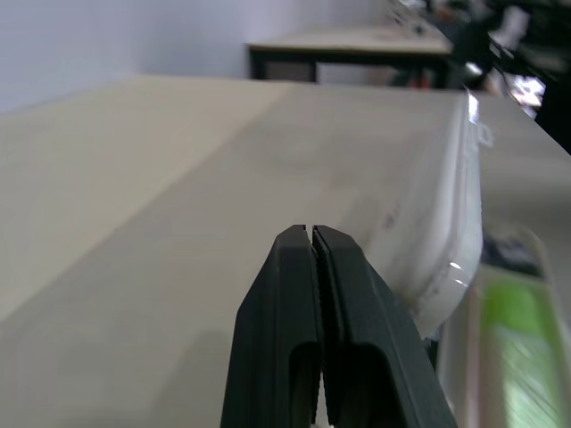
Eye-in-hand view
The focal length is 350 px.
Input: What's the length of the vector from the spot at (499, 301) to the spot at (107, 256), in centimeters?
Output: Approx. 24.9 centimeters.
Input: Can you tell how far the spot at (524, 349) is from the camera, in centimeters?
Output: Approx. 17.0 centimeters.
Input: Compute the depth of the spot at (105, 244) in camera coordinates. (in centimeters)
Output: Approx. 25.3 centimeters.
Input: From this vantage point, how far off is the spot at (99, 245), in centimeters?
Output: Approx. 25.2 centimeters.
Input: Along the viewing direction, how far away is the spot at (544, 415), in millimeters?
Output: Approx. 143 millimeters.
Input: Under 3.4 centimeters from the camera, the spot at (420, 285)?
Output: No.
